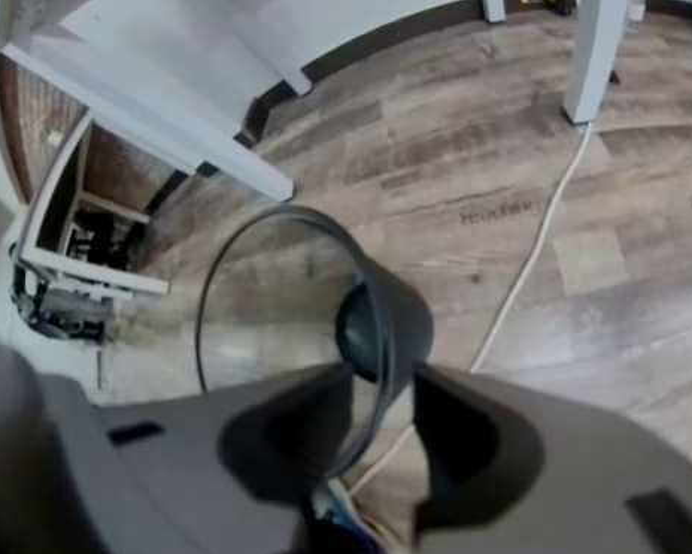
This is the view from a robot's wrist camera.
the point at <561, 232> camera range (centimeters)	25
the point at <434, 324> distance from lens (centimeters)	36
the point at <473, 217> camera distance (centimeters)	34
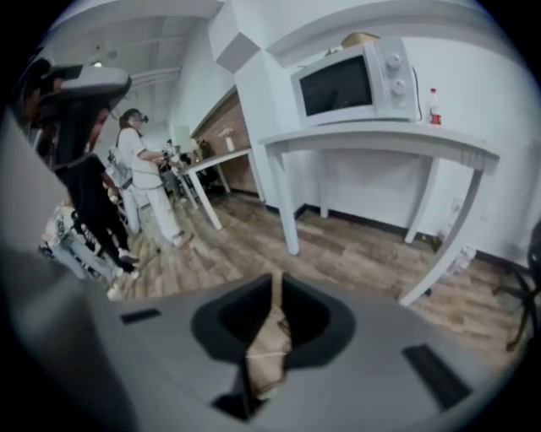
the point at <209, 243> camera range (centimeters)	125
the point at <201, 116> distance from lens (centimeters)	165
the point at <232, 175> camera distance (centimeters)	220
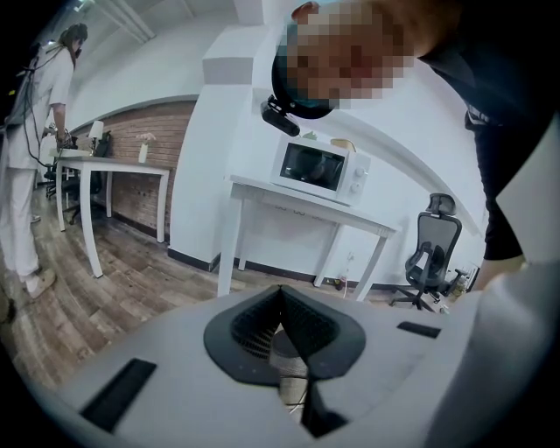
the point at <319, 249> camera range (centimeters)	117
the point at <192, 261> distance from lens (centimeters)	98
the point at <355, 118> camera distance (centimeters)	79
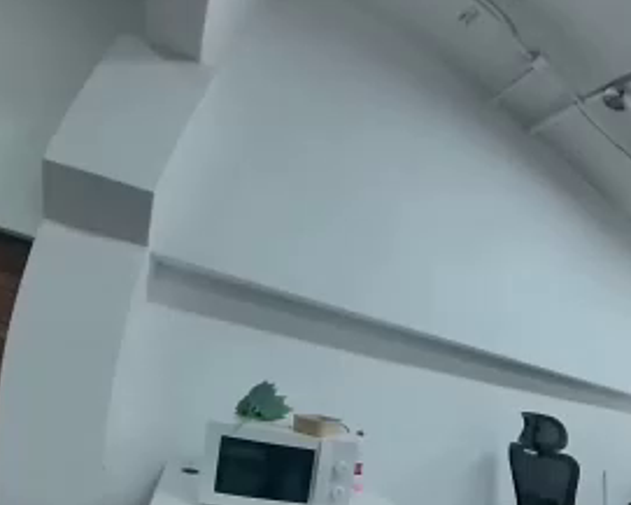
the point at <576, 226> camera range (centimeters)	204
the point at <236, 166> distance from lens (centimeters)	154
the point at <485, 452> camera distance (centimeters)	156
